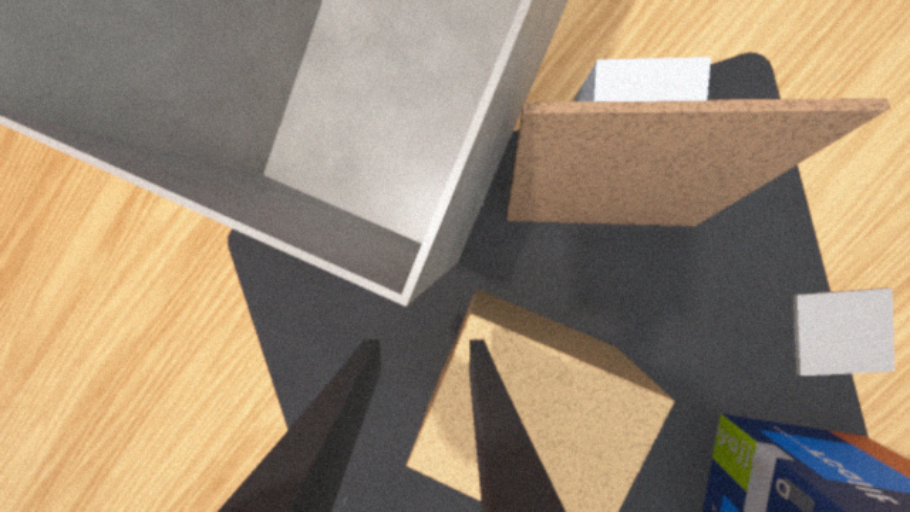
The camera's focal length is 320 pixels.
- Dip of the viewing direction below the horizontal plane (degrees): 82°
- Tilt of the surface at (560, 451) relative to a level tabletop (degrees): 0°
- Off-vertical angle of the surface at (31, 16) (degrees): 0°
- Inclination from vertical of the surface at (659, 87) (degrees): 90°
